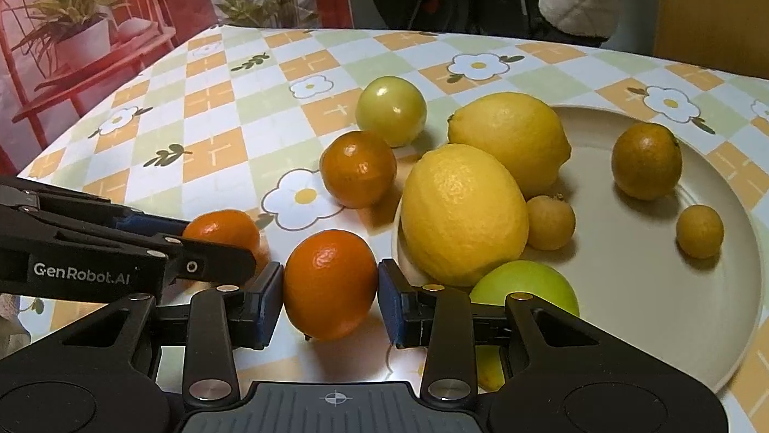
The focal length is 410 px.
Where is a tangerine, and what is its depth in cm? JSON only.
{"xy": [329, 275], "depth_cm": 12.7}
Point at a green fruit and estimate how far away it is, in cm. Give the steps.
Location: (390, 110)
Edge pixels: (362, 92), (423, 128)
Span in the image = √((423 - 362)² + (128 - 92)²) = 71 px
Physical span ≈ 4.5 cm
Depth = focal length · physical span / span in the image = 410 · 4.5 / 71 = 26.0 cm
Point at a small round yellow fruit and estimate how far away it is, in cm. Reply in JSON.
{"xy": [550, 216], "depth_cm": 16.4}
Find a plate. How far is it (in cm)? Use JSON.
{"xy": [647, 277], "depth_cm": 14.5}
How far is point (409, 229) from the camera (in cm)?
16.9
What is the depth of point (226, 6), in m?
0.931
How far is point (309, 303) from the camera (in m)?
0.126
